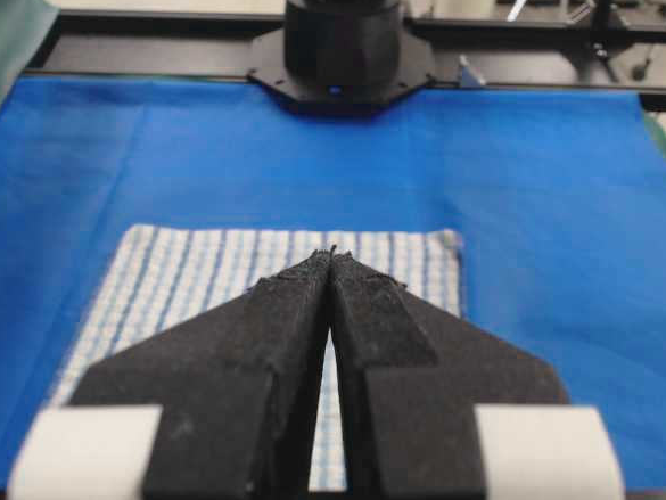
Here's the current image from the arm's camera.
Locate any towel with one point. [199, 277]
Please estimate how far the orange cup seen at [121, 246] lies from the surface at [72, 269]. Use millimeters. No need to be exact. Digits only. no orange cup in view
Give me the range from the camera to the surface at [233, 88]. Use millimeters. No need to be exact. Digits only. 731
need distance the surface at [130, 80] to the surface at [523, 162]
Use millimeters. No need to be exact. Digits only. 395
